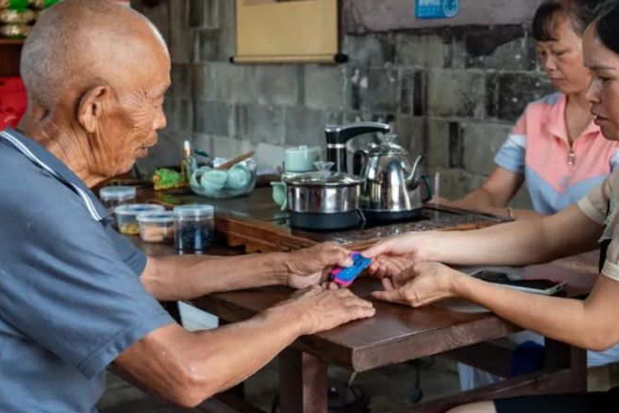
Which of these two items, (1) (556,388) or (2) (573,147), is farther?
(2) (573,147)

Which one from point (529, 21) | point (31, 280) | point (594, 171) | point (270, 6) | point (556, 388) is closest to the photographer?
point (31, 280)

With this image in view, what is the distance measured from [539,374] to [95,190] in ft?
6.13

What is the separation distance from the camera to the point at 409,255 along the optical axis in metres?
2.20

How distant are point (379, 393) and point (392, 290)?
2018 mm

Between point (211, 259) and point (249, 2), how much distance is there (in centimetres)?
338

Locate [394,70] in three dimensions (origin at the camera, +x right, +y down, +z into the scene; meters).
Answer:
(0.38, -0.61, 4.28)

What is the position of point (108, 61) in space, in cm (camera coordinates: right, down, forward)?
(-33, -24, 159)

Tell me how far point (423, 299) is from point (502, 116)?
2.00m

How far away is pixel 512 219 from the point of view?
258cm

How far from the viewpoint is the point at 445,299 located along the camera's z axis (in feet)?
6.53

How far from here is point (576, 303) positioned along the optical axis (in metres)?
1.78

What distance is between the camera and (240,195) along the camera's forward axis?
9.83 ft

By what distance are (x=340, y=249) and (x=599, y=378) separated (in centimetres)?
110

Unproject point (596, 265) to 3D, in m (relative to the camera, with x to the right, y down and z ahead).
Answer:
(0.69, 0.14, 2.30)

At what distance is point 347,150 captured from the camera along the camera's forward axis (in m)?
2.93

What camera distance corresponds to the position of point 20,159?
1.50m

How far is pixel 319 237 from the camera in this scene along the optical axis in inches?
91.3

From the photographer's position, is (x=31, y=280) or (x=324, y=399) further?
(x=324, y=399)

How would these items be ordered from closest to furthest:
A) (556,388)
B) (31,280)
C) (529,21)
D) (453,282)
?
1. (31,280)
2. (453,282)
3. (556,388)
4. (529,21)

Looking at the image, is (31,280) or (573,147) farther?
(573,147)

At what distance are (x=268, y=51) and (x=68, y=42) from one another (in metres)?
3.65

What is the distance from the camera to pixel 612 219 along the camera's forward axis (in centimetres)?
195
